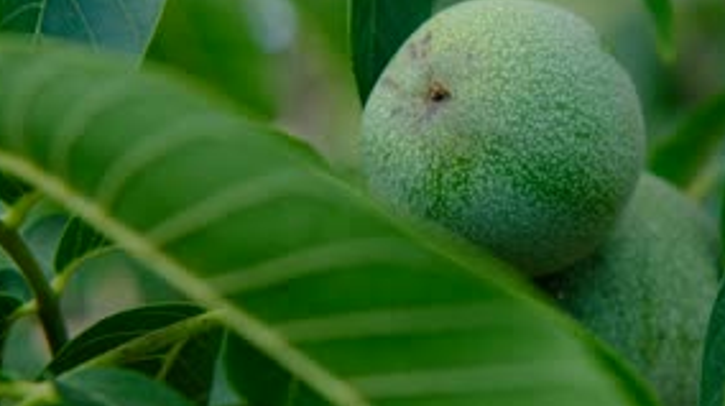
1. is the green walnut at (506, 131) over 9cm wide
No
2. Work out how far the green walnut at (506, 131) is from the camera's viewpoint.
Somewhere near 37.7cm.
